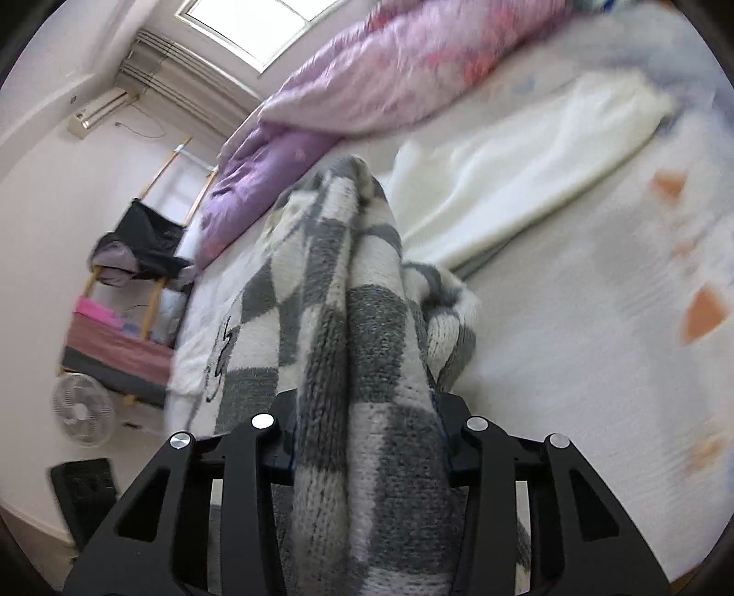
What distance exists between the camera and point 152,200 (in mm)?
1758

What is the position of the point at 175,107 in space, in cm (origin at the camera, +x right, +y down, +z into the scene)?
(-201.3, -206.9, 197.8)

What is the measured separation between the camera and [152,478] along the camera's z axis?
0.154 ft

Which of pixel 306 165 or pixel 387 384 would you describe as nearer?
pixel 387 384

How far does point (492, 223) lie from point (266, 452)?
266mm

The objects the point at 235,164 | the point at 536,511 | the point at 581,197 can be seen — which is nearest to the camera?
the point at 536,511

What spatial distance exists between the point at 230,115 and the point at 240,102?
0.18m

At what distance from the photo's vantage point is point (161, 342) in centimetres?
131.6

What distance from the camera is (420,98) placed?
412mm

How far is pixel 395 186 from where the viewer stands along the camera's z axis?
1.236ft

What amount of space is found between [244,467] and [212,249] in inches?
39.66

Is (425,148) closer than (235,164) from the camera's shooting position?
Yes

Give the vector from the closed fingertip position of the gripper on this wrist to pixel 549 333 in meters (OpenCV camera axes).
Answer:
(0.144, -0.012, 0.059)

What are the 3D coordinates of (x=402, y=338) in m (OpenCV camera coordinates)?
(0.012, 0.011, 0.088)

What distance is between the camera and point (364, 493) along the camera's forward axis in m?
0.06

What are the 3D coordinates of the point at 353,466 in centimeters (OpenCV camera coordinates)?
(-0.3, 4.3, 6.6)

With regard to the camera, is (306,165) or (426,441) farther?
(306,165)

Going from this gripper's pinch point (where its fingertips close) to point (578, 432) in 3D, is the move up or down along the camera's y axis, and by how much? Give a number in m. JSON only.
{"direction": "down", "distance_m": 0.054}

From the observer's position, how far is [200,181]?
2.23 meters

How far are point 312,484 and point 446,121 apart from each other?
49.8cm

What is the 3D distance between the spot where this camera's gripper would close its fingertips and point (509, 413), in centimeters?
13.6

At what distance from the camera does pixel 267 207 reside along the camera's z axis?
2.445 feet

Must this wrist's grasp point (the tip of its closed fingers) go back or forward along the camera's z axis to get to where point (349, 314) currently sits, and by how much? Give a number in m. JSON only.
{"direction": "back", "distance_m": 0.036}

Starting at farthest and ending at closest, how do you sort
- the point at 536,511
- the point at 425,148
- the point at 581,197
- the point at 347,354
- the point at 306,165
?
1. the point at 306,165
2. the point at 425,148
3. the point at 581,197
4. the point at 347,354
5. the point at 536,511

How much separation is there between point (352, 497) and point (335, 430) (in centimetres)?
1.9

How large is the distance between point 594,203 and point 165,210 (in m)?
2.61

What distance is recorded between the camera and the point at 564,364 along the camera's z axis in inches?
6.69
